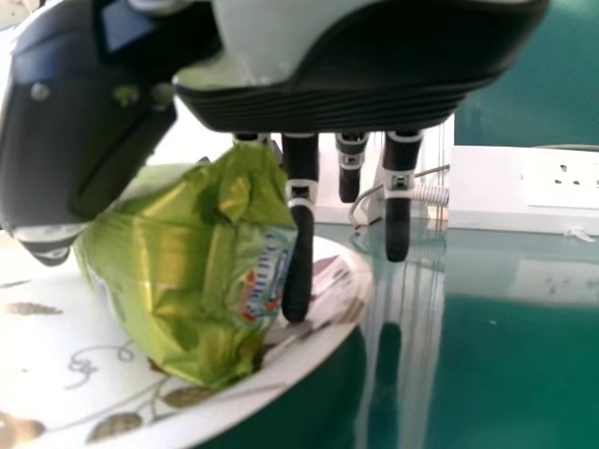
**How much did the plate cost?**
I can't tell the plate's price from the photo.

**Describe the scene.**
A black and white robot hand is holding a shiny green packet over a white plate decorated with brown leaves. The plate is on a glossy green surface, and a white strip with a power socket runs along the back.

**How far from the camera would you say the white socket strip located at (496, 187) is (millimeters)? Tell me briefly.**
The white socket strip located at (496, 187) appears at a camera distance of 397 millimetres.

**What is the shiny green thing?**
It is a crumpled snack packet with a red and blue logo.

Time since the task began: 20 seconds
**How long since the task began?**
It has been 20 seconds since the task began.

